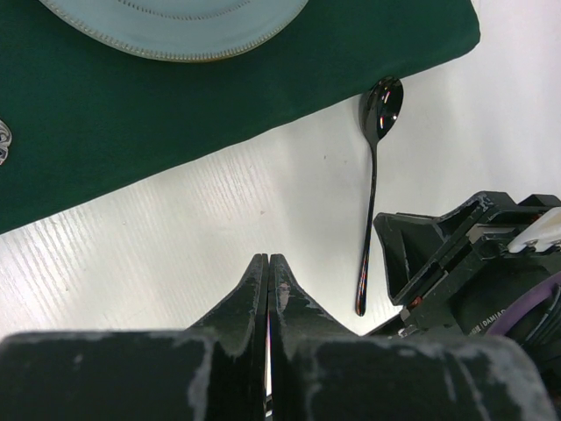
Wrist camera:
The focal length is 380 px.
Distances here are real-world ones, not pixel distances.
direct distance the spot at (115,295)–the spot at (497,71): 40 cm.
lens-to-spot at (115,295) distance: 26 cm.
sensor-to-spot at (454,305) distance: 22 cm.
